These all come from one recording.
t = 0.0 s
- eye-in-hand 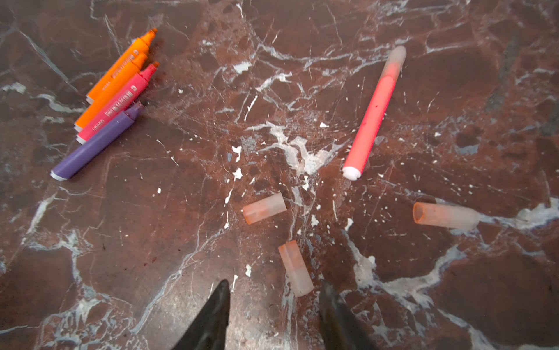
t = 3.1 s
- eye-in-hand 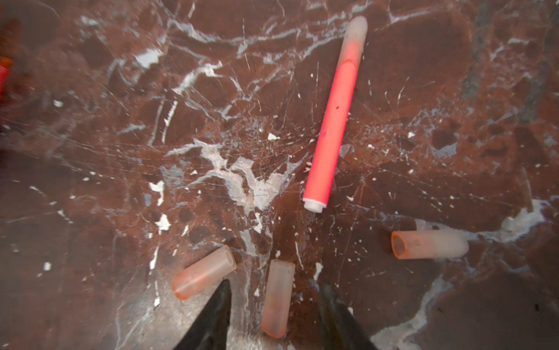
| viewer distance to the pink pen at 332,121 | 13.0 centimeters |
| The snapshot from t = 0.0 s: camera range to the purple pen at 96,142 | 21.7 centimeters |
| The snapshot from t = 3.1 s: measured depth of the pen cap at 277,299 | 12.5 centimeters |
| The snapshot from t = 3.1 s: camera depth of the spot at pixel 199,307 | 12.6 centimeters |
